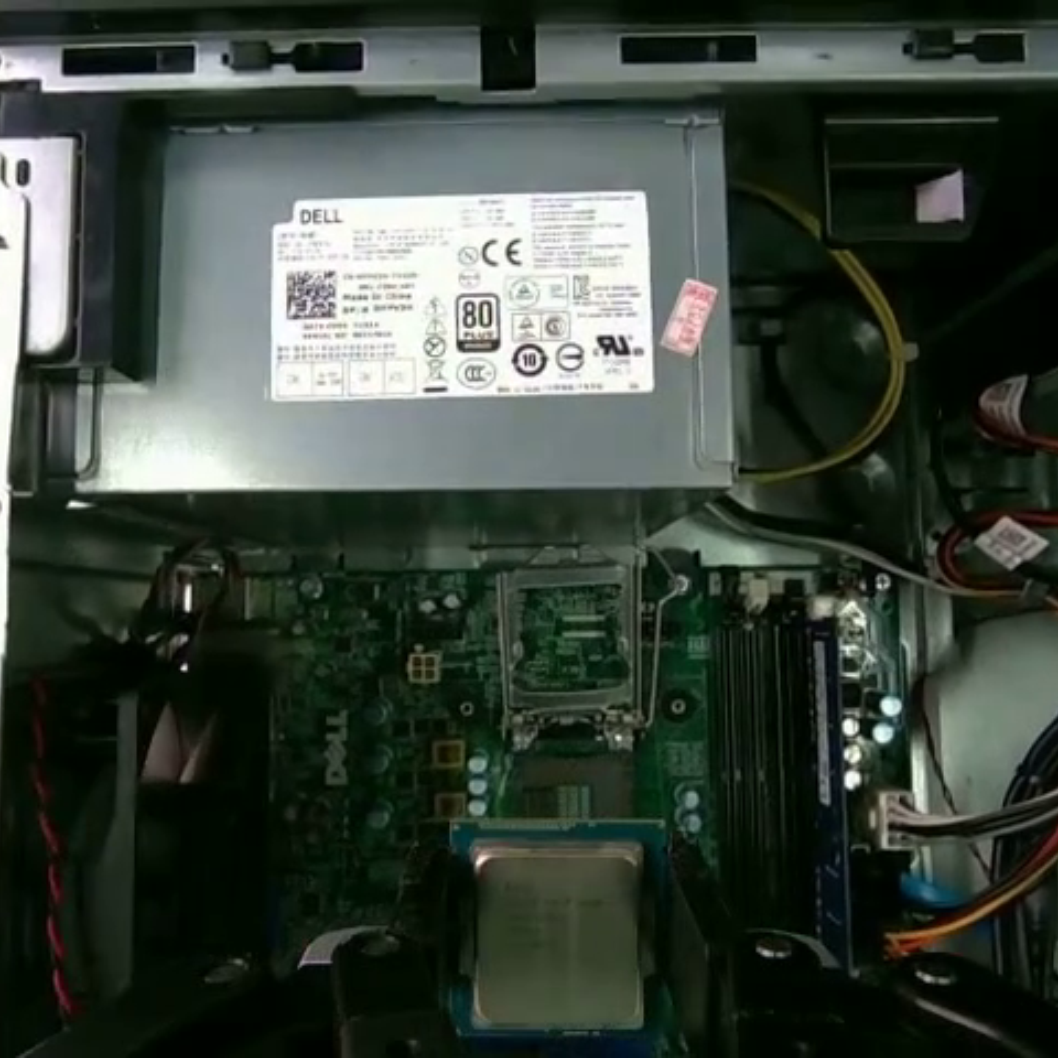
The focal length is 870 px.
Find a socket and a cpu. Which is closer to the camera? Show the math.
Socket: at (574, 644), depth ≈ 31.3 cm
Cpu: at (554, 933), depth ≈ 14.5 cm
Compare the depths: 14.5 < 31.3
Closer: cpu
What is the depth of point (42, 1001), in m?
0.162
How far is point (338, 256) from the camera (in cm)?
18.0
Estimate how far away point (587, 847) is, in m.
0.147
